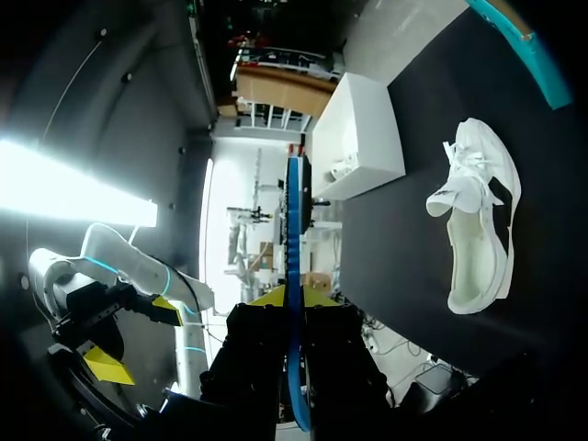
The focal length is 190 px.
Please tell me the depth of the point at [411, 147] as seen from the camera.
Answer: 0.39 meters
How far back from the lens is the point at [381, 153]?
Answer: 0.41 meters
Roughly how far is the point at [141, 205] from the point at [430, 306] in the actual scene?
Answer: 2.47 meters
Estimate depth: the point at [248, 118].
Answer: 4.69 meters
